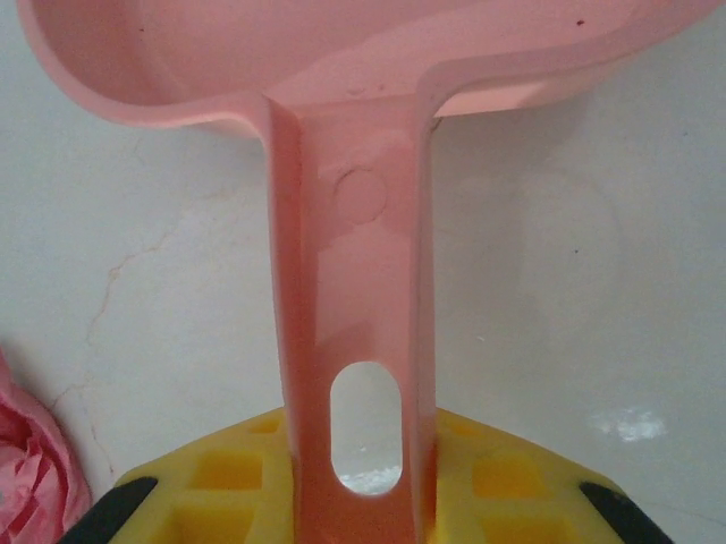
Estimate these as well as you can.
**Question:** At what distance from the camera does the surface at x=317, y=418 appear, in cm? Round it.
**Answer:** About 8 cm.

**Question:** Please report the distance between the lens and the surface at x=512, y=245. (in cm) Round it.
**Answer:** About 13 cm.

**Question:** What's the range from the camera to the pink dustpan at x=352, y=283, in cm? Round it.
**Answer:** About 8 cm.

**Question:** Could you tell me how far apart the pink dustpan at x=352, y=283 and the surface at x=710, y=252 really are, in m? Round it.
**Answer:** About 0.10 m.

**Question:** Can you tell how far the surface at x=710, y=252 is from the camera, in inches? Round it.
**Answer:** About 5 in.

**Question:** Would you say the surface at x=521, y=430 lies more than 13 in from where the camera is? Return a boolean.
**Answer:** False

